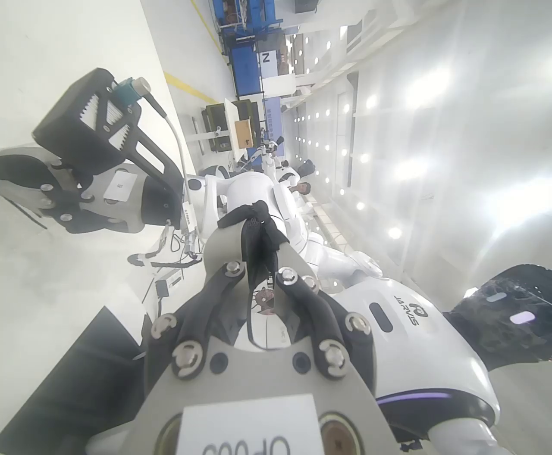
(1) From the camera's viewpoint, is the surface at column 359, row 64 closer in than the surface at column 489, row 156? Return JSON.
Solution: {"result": false}
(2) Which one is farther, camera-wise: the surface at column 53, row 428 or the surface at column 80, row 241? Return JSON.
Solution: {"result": "surface at column 53, row 428"}
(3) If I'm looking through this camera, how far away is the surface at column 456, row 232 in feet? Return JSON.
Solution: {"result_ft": 11.4}
